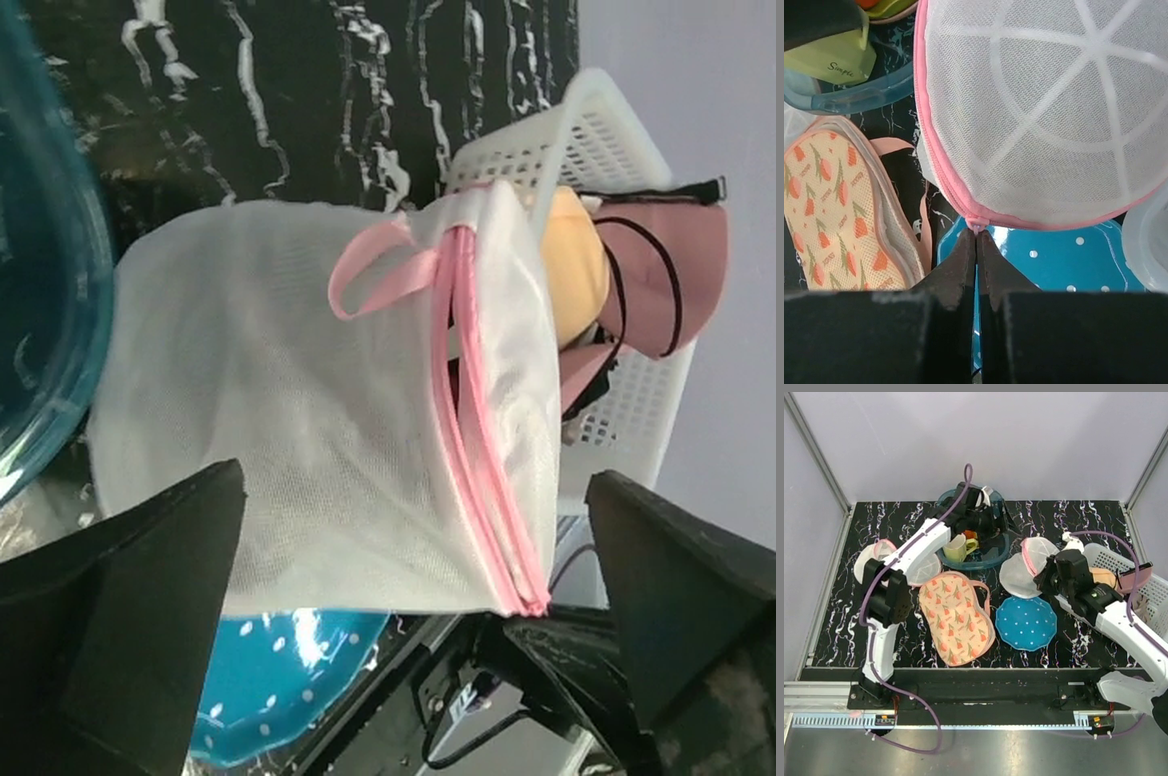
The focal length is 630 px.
If I wanted my jaws lined up with the translucent teal plastic tub @ (3, 243), how far would I slide sideways? Use a full sentence.
Answer: The lateral offset of the translucent teal plastic tub @ (3, 243) from the gripper fingertips is 161 millimeters to the left.
What's the range from the camera to the translucent teal plastic tub @ (3, 243)? Use a full sentence.
Answer: The translucent teal plastic tub @ (3, 243) sits 239 millimeters from the camera.
